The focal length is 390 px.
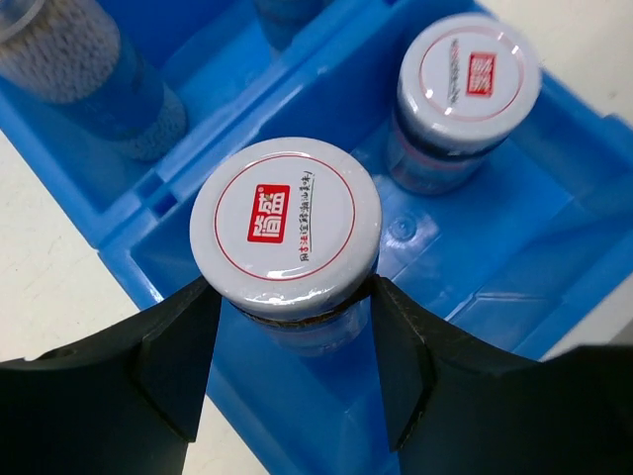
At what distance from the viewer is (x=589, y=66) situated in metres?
0.26

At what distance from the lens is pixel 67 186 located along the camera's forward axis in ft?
0.57

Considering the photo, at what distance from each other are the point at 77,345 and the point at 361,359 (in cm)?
19.7

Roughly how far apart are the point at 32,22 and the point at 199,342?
0.15 metres

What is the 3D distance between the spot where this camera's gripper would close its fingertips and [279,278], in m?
0.04

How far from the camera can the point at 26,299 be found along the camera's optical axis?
288 mm

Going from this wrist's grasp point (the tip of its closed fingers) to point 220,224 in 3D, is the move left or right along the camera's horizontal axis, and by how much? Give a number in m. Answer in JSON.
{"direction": "left", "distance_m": 0.022}

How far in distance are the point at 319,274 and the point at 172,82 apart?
0.25 meters

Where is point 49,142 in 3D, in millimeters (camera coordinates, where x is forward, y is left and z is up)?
(185, 125, 48)

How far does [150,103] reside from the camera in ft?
0.79

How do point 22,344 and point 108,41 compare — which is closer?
point 108,41

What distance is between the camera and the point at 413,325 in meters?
0.09

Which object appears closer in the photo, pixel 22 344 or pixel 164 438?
pixel 164 438

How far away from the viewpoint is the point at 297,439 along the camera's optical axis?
6.20 inches

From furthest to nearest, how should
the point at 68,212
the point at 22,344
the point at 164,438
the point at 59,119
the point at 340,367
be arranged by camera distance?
the point at 22,344 > the point at 340,367 > the point at 59,119 > the point at 68,212 > the point at 164,438

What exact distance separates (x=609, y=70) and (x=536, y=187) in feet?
0.32

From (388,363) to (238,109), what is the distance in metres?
0.12

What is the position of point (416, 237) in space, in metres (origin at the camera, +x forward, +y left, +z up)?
(0.259, -0.072, 0.003)

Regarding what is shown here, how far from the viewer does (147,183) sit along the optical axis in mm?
170

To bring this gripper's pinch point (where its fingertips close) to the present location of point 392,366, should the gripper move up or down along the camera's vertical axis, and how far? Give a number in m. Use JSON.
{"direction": "down", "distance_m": 0.018}

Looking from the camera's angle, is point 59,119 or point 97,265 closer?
point 59,119

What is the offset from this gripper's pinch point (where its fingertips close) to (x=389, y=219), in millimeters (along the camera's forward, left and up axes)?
(114, -60, 32)

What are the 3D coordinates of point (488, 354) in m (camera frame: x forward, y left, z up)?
(0.074, -0.034, -0.022)

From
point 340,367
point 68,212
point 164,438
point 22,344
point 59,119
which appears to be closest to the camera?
point 164,438

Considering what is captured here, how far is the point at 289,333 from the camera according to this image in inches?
5.44

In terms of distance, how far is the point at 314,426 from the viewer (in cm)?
18.4

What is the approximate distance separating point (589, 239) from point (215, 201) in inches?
6.59
